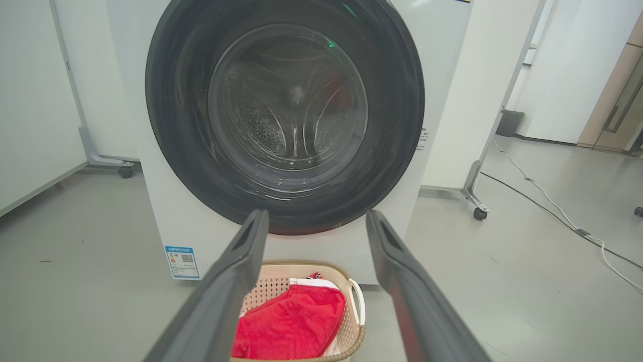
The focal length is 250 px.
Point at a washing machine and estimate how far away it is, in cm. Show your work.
Location: (287, 91)
Opposite edges: (138, 142), (432, 142)
Size in the image = 432 - 138 = 294 px
Physical size ~ 55.8 cm
Distance from the camera = focal length * physical size / size in the image = 250 * 55.8 / 294 = 47.4 cm
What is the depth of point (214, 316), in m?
0.065
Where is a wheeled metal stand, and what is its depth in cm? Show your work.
Location: (480, 211)
Opposite edges: (470, 169), (478, 219)
Size in the image = sqrt((478 - 470)**2 + (219 - 169)**2) = 51 px
Physical size ~ 24.0 cm
Distance from the camera = focal length * physical size / size in the image = 250 * 24.0 / 51 = 117.6 cm
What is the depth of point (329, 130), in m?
0.489
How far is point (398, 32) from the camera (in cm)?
35.8
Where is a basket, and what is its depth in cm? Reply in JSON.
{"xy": [280, 270], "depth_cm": 55.6}
